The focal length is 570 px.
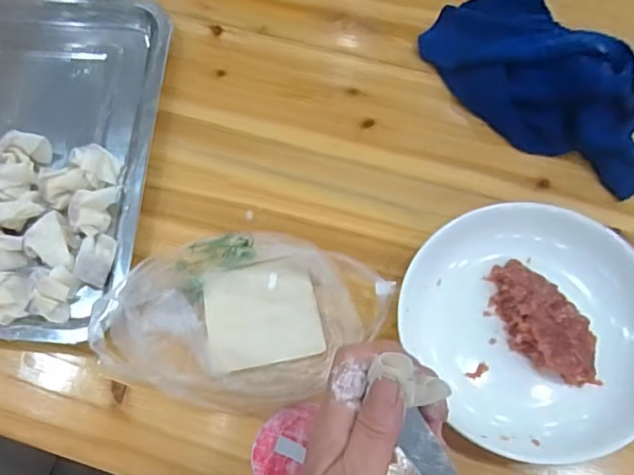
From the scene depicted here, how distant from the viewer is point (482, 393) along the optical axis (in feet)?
1.285

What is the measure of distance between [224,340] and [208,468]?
0.090 meters

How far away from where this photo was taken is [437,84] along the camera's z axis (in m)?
0.503

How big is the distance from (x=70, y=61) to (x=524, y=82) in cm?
36.6

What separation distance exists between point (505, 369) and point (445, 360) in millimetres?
41

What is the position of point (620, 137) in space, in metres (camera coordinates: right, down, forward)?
(0.221, -0.070, 0.468)

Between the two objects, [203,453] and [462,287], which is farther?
[462,287]

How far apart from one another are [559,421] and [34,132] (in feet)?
1.466

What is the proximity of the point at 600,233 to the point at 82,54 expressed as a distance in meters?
0.423

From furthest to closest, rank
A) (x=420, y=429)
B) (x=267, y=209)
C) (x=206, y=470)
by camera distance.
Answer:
1. (x=267, y=209)
2. (x=206, y=470)
3. (x=420, y=429)

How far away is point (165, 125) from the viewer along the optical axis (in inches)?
18.38

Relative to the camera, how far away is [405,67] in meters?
0.511

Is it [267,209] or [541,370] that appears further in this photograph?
[267,209]

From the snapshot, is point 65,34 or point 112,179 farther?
point 65,34

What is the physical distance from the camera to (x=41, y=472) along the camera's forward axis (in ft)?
3.049

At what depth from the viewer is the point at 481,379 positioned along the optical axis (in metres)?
0.396

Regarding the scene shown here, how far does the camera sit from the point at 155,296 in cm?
39.2

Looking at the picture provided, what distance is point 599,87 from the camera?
0.464m

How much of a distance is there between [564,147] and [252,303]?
272 mm

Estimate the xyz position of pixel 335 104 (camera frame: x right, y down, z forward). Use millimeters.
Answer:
(13, -107, 493)

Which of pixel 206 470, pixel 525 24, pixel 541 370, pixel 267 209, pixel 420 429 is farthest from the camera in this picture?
pixel 525 24

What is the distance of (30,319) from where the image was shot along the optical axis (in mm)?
386

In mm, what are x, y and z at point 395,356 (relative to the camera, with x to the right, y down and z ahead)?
(38, 59, 280)
